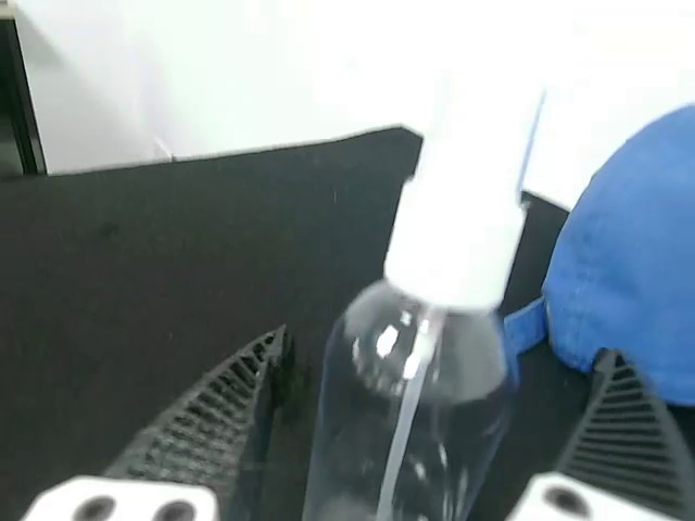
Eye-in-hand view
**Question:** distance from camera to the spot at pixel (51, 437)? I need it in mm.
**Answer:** 177mm

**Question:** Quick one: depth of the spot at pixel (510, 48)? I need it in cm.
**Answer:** 41.0cm

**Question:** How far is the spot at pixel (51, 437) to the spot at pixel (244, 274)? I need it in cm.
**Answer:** 11.7cm

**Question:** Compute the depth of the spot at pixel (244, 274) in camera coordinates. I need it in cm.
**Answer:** 26.7cm

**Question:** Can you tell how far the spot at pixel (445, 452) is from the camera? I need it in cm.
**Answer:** 10.2cm

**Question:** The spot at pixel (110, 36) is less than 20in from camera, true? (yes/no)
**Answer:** no

